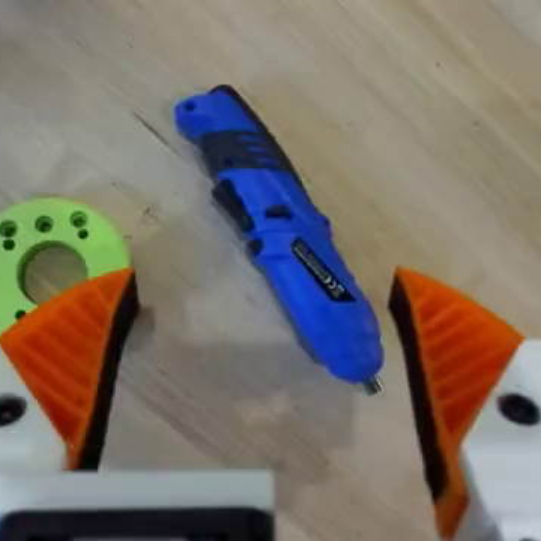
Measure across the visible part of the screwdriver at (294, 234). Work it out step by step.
Real size ≈ 5.1 cm
Edge pixels: (251, 261), (325, 217)
Apparent size = √((325 - 251)² + (261 - 217)²) = 86 px
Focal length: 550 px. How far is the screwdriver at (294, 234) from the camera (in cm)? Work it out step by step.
Depth = focal length × real size / apparent size = 550 × 5.1 / 86 = 32.6 cm
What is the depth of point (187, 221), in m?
0.35
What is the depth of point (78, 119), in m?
0.35
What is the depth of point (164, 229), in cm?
35.0
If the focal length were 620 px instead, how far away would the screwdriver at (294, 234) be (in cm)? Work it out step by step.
Depth = focal length × real size / apparent size = 620 × 5.1 / 86 = 36.8 cm
